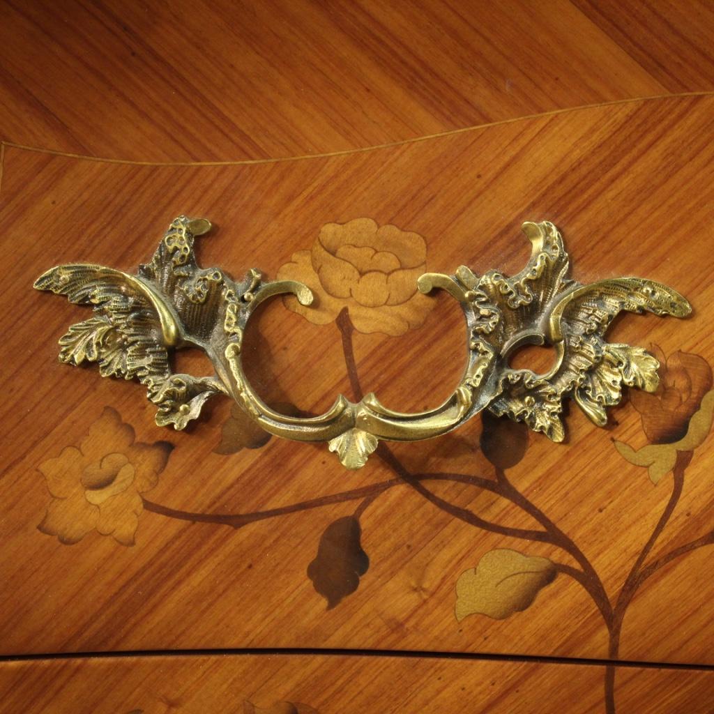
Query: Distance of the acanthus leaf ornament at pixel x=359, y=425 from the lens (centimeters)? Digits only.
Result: 41.3
